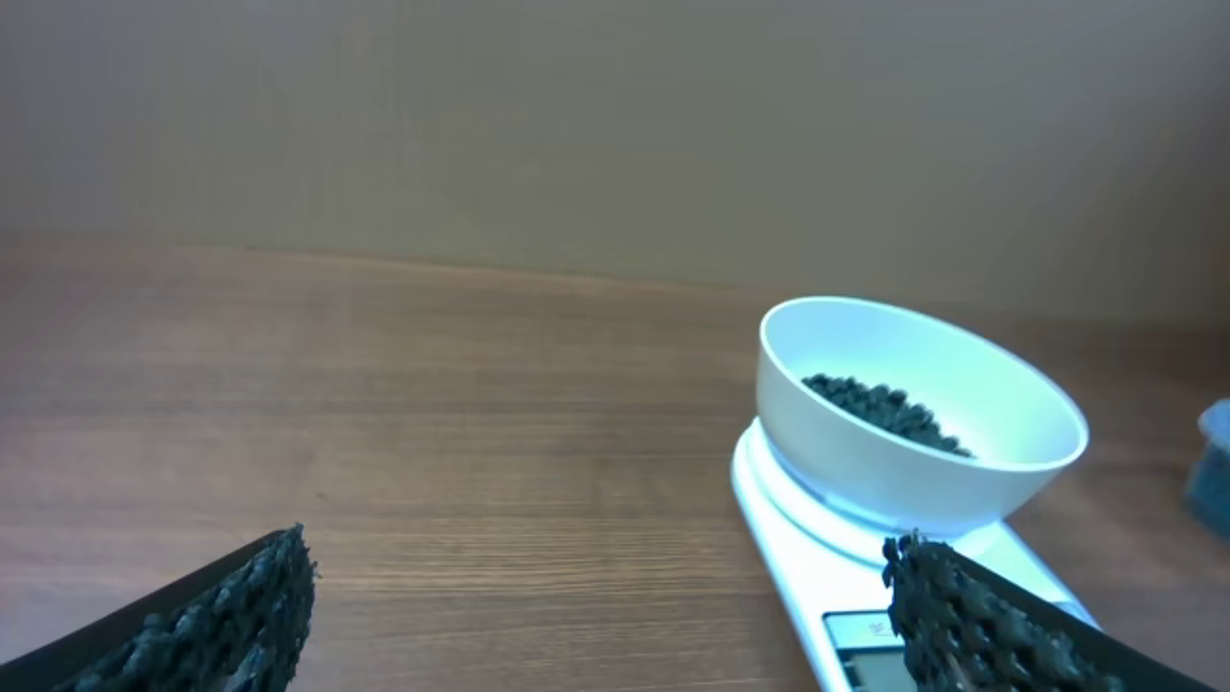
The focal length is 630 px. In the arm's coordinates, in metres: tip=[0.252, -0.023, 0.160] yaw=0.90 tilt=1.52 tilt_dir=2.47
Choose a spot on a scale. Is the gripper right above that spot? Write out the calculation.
Scale: at (817, 544)
Going straight down, the gripper lands: below the picture
Offset right in the picture ≈ 0.125 m
Offset up in the picture ≈ 0.161 m
Picture right, in the arm's axes = (cos(yaw), sin(yaw)) = (cos(0.90), sin(0.90)) = (0.622, 0.783)
Picture up, in the arm's axes = (-sin(yaw), cos(yaw)) = (-0.783, 0.622)
Move = offset right · picture right + offset up · picture up = 0.125 · (0.622, 0.783) + 0.161 · (-0.783, 0.622) = (-0.048, 0.198) m
Goal = tip + move = (0.252, -0.023) + (-0.048, 0.198) = (0.204, 0.175) m
Length of the move = √((-0.048)² + 0.198²) = 0.204 m
Lined up (within 0.02 m)? 0.204 ≥ 0.02, so no
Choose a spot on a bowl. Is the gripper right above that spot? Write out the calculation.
Bowl: at (908, 487)
Going straight down, the gripper lands: below the picture
Offset right in the picture ≈ 0.145 m
Offset up in the picture ≈ 0.146 m
Picture right, in the arm's axes = (cos(yaw), sin(yaw)) = (cos(0.90), sin(0.90)) = (0.622, 0.783)
Picture up, in the arm's axes = (-sin(yaw), cos(yaw)) = (-0.783, 0.622)
Move = offset right · picture right + offset up · picture up = 0.145 · (0.622, 0.783) + 0.146 · (-0.783, 0.622) = (-0.024, 0.204) m
Goal = tip + move = (0.252, -0.023) + (-0.024, 0.204) = (0.228, 0.181) m
Length of the move = √((-0.024)² + 0.204²) = 0.205 m
Lined up (within 0.02 m)? 0.205 ≥ 0.02, so no
